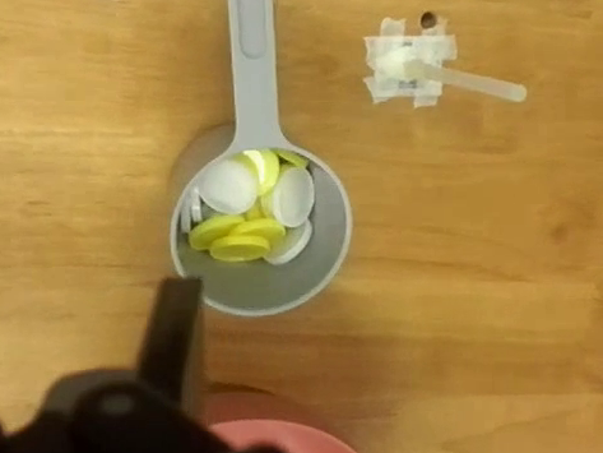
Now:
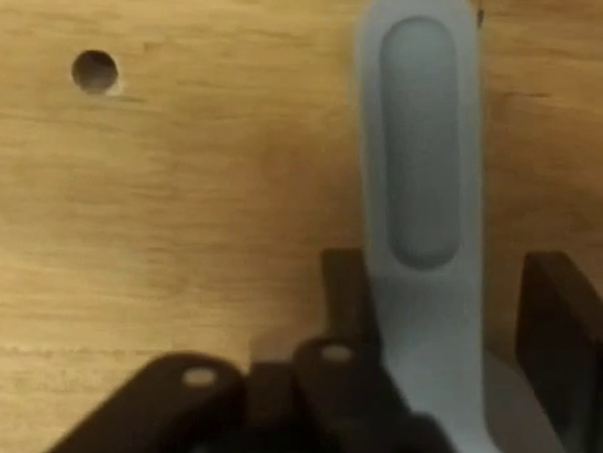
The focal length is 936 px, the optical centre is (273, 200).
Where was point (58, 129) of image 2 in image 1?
[87, 15]
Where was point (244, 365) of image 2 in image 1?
[167, 141]
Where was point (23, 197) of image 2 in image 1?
[67, 48]
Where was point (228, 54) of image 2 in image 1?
out of view
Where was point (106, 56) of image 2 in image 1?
out of view
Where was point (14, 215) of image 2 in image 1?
[61, 57]
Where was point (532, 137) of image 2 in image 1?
[302, 28]
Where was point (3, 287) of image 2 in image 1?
[51, 96]
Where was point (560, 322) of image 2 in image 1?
on the gripper
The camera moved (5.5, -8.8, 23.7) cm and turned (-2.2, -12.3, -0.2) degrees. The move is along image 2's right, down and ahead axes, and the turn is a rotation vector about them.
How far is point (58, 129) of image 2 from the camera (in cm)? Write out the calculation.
Match in image 1: (87, 15)
Lens distortion: small
With the camera's turn undone = (87, 15) rotated by (2.2, 12.3, 0.2) degrees = (290, -19)
Shift in x = 290 - 58 = 232 px
Pixels from centre = 290 - 273 = 17 px
Depth = (focal length * move right - pixels from centre * move ahead) / shift = (936 * 5.5 - 17 * 23.7) / 232 = (5148 - 402.9) / 232 = 4745.1 / 232 = 20.5 cm
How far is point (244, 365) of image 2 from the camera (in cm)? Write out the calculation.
Match in image 1: (167, 141)
Lens distortion: small
With the camera's turn undone = (167, 141) rotated by (2.2, 12.3, 0.2) degrees = (369, 105)
Shift in y = 105 - 365 = -260 px
Pixels from centre = 105 - 200 = -95 px
Depth = (focal length * move down - pixels from centre * move ahead) / shift = (936 * (-8.8) - (-95) * 23.7) / (-260) = (-8236.8 - (-2251.5)) / (-260) = -5985.3 / (-260) = 23.0 cm
